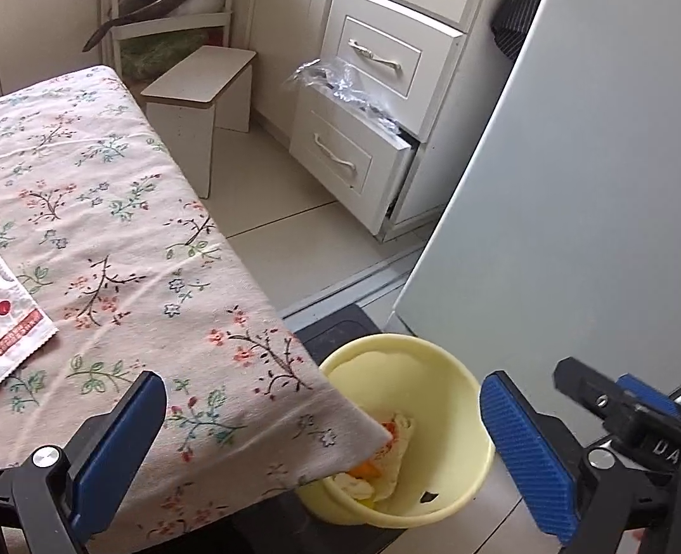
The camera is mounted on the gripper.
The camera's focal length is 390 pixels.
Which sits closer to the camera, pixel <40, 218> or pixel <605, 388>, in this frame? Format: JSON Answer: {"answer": "pixel <605, 388>"}
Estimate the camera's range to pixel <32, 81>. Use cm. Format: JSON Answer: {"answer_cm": 83.4}
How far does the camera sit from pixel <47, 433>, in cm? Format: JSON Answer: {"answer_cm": 14.0}
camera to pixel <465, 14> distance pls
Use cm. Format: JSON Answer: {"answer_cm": 48.6}
